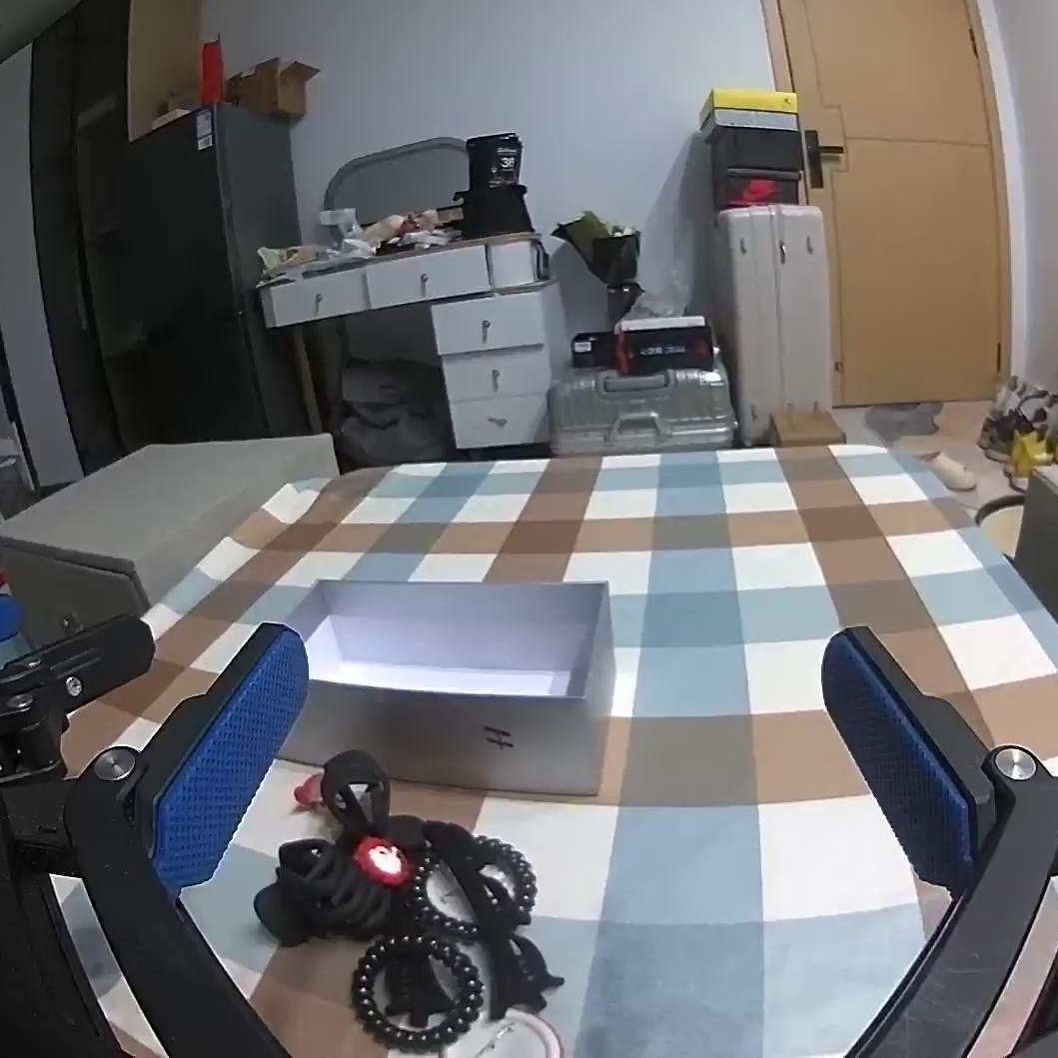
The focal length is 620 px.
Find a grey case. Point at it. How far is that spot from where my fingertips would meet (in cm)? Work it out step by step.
Where the fingertips would meet: at (574, 622), depth ≈ 12.9 cm
Grey case: at (603, 411), depth ≈ 156.6 cm
Ahead = object depth - fingertip depth = 156.6 - 12.9 = 143.7 cm
Right of the fingertips ≈ 8.5 cm
Down from the fingertips ≈ -14.2 cm
Distance = sqrt(ahead^2 + right^2 + down^2) = sqrt(143.7^2 + 8.5^2 + (-14.2)^2) = 144.6 cm
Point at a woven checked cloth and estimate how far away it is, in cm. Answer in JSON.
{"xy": [731, 902], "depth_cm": 19.0}
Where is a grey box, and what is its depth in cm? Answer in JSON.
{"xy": [504, 654], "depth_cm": 35.0}
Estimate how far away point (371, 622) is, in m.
0.358
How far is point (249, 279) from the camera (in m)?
1.873
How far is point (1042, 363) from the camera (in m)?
1.822
